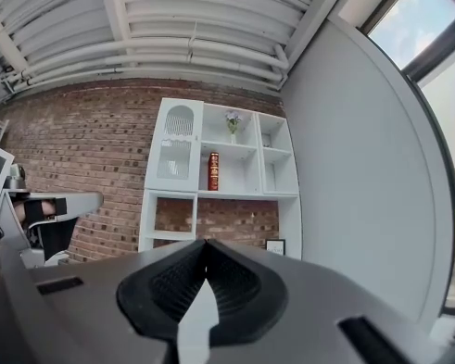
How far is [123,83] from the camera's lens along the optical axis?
3.517 ft

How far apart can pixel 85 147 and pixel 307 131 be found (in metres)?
2.050

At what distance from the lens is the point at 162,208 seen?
960 mm

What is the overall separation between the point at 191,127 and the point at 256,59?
96.5 centimetres

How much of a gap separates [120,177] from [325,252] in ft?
5.638

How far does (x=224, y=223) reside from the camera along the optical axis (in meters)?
1.069

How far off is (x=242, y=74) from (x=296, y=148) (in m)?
0.961

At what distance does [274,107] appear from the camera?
4.990 feet

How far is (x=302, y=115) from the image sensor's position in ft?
4.109

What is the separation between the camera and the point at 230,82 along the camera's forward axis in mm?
1400

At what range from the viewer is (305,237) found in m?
1.171

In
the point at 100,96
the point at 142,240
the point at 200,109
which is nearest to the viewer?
the point at 142,240

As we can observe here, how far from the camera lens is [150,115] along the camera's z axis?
3.558 feet

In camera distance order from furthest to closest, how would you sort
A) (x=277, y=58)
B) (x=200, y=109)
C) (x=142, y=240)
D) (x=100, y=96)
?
1. (x=277, y=58)
2. (x=100, y=96)
3. (x=200, y=109)
4. (x=142, y=240)

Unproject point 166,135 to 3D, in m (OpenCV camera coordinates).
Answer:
(-0.359, -0.281, 0.765)

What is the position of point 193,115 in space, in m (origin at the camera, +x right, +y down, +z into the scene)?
(-0.217, -0.434, 0.842)

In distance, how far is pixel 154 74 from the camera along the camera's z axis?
1.166 metres

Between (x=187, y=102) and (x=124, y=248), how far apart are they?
3.794 ft

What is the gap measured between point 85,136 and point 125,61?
86.3cm

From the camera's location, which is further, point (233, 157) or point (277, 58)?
point (277, 58)

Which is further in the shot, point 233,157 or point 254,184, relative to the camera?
point 233,157

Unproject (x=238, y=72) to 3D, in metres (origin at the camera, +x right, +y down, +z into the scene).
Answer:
(0.156, -1.154, 1.261)

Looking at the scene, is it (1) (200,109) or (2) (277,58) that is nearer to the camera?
(1) (200,109)
